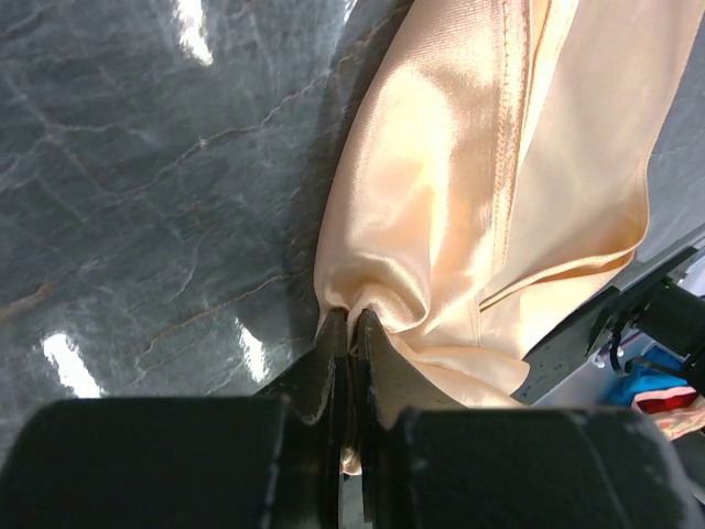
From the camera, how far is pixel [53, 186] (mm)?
87 mm
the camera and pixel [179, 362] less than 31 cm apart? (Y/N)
Y
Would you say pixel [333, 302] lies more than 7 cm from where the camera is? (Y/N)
Y
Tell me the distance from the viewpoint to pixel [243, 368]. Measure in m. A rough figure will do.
0.15 m
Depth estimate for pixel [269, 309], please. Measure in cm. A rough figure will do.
14 cm
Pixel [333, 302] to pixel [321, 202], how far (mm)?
35 mm
